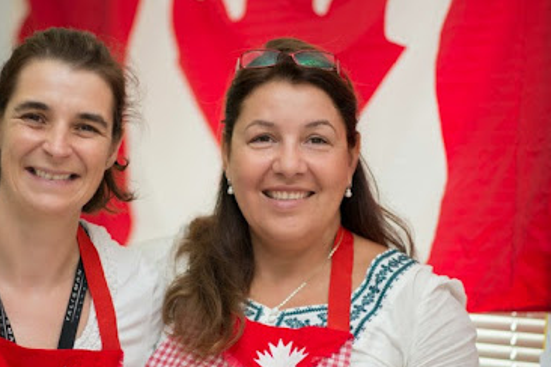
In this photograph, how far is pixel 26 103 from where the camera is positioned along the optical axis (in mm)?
1696

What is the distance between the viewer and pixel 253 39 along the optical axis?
263 cm

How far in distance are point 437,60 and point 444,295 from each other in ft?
2.66

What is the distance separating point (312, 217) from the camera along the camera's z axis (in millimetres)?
1741

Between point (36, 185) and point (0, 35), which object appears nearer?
point (36, 185)

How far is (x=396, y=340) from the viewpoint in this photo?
165 centimetres

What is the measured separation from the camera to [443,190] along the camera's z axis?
232 cm

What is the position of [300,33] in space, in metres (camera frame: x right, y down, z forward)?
(0.07, -0.40, 2.54)

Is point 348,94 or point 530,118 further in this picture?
point 530,118

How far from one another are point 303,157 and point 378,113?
0.73 m

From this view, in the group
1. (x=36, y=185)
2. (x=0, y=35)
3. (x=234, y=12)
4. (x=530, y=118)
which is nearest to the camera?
(x=36, y=185)

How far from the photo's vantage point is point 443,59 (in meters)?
2.32

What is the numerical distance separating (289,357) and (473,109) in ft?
2.94

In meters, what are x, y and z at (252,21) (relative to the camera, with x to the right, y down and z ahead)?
(-0.06, -0.44, 2.63)

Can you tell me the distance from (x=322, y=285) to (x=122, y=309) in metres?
0.38

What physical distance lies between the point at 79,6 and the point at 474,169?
4.69 ft

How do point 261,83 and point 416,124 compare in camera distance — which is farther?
point 416,124

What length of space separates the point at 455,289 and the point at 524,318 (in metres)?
0.72

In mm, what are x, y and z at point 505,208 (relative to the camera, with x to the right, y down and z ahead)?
(531, 58, 2227)

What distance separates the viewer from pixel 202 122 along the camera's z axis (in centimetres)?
274

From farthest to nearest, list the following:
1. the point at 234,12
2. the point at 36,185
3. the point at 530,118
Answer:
the point at 234,12, the point at 530,118, the point at 36,185

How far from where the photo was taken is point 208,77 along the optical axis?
2726mm

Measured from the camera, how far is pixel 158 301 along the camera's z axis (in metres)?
1.85
